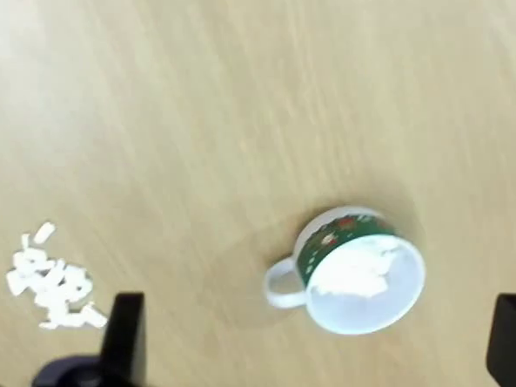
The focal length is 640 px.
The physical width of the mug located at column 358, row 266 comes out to 13 centimetres.
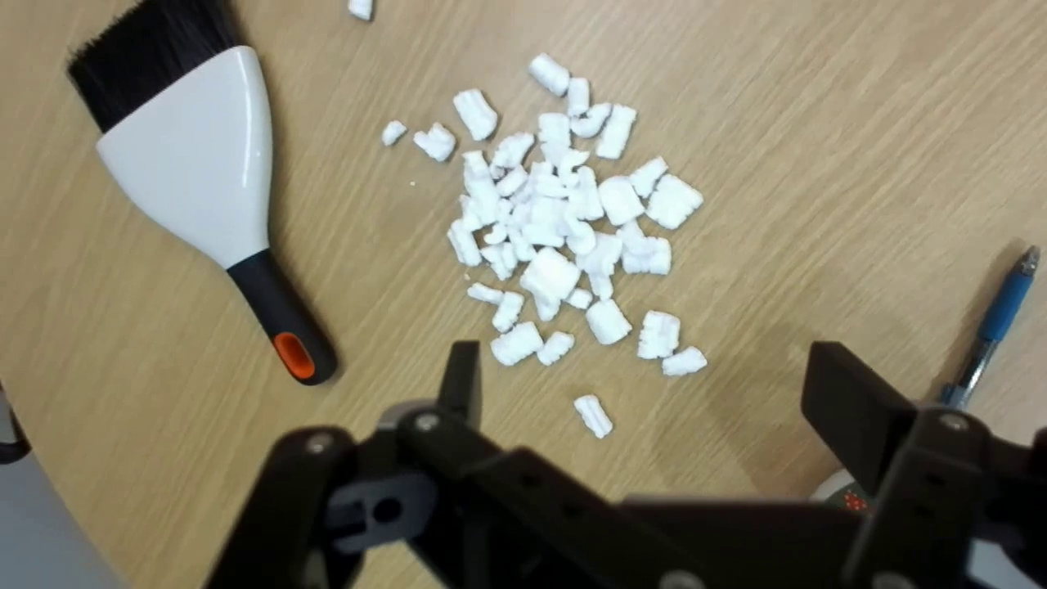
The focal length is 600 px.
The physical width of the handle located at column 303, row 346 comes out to 3 centimetres.
